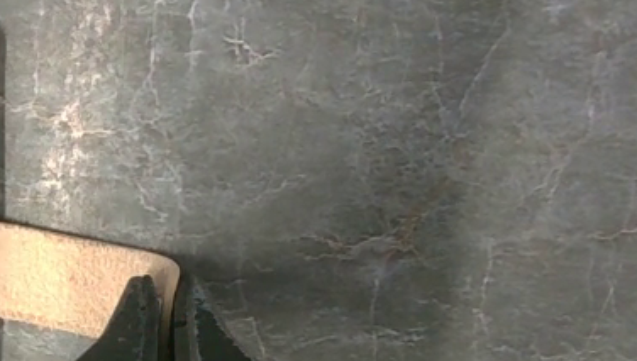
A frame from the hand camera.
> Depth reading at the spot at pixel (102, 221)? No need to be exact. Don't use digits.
One hundred forty-nine millimetres
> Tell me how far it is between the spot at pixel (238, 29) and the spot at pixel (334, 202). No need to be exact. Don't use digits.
Thirty-eight millimetres
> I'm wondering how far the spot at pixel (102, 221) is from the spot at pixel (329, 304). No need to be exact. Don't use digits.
Fifty millimetres
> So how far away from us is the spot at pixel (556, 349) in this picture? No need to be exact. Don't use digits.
One hundred forty-eight millimetres
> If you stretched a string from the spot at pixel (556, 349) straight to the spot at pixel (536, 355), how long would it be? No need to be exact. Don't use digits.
Four millimetres
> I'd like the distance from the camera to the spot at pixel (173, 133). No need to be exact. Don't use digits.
One hundred forty-five millimetres
